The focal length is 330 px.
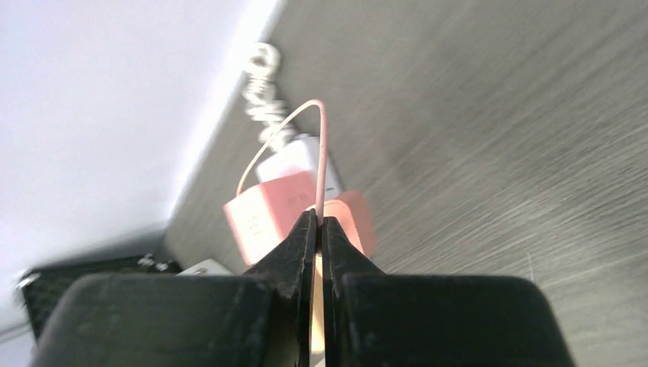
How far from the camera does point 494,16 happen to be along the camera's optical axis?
0.649 feet

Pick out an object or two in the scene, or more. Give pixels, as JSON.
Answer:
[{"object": "thin pink cable", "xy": [323, 146]}]

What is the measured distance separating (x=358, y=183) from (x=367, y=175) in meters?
0.014

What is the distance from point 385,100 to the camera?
26.1cm

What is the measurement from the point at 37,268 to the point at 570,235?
30.39 inches

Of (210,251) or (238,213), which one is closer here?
(238,213)

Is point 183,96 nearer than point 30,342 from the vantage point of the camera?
Yes

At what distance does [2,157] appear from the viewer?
346 mm

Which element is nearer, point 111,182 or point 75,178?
point 75,178

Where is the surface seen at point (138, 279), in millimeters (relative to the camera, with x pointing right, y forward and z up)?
(-20, 34, -10)

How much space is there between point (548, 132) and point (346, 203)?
0.128 m

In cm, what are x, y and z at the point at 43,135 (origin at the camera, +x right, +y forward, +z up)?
(-29.9, 34.7, 5.2)

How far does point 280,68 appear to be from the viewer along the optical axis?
13.11 inches

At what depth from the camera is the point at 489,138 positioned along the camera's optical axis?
21.5cm

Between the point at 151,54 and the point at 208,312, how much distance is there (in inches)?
14.55

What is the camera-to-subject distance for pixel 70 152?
15.27 inches

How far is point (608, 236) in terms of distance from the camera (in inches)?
7.25

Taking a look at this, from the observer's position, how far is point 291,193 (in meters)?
0.277
